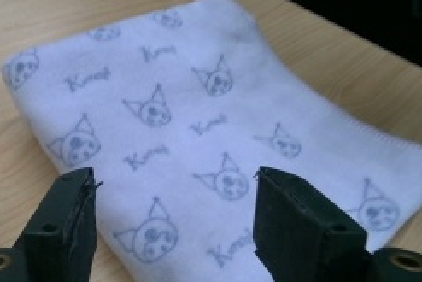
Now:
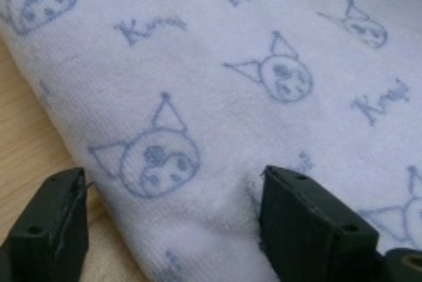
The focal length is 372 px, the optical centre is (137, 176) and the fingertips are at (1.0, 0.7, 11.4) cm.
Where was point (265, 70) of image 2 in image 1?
[218, 181]
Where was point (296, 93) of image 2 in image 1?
[237, 194]
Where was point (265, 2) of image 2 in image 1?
[219, 130]
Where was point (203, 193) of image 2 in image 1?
[180, 256]
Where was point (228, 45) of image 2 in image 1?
[195, 162]
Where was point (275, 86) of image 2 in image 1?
[224, 191]
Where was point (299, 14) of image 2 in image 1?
[241, 139]
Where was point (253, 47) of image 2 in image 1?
[211, 163]
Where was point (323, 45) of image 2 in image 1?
[256, 159]
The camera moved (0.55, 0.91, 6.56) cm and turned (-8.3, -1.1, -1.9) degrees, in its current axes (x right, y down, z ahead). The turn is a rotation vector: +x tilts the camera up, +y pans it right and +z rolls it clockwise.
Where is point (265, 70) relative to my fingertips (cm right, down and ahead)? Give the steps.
Same point in image 1: (218, 181)
Lens distortion: small
Without the rotation = (218, 181) rotated by (8.3, 1.1, 1.9) degrees = (227, 130)
Shift in y = 130 - 70 = 60 px
Pixels from centre = 130 - 176 = -46 px
Depth = (focal length * move down - pixels from centre * move ahead) / shift = (372 * 0.91 - (-46) * 6.56) / 60 = (338.52 - (-301.76)) / 60 = 640.28 / 60 = 10.7 cm
Right of the camera = (x - centre x) * depth / focal length = (265 - 137) * 10.7 / 372 = 3.7 cm
Down from the camera = (y - centre y) * depth / focal length = (70 - 176) * 10.7 / 372 = -3.0 cm
Offset = (right, down, depth) - fingertips = (3.7, -3.0, 10.7) - (1.0, 0.7, 11.4) = (2.7, -3.7, -0.7) cm
Would the fingertips close on that exact spot? no
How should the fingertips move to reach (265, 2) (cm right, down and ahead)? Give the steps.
Same point in image 1: (219, 130)
Lens distortion: small
Without the rotation = (219, 130) rotated by (8.3, 1.1, 1.9) degrees = (231, 77)
Shift in y = 77 - 2 = 75 px
Pixels from centre = 77 - 176 = -99 px
Depth = (focal length * move down - pixels from centre * move ahead) / shift = (372 * 0.91 - (-99) * 6.56) / 75 = (338.52 - (-649.44)) / 75 = 987.96 / 75 = 13.2 cm
Right of the camera = (x - centre x) * depth / focal length = (265 - 137) * 13.2 / 372 = 4.5 cm
Down from the camera = (y - centre y) * depth / focal length = (2 - 176) * 13.2 / 372 = -6.2 cm
Offset = (right, down, depth) - fingertips = (4.5, -6.2, 13.2) - (1.0, 0.7, 11.4) = (3.5, -6.9, 1.8) cm
Would the fingertips close on that exact spot? no
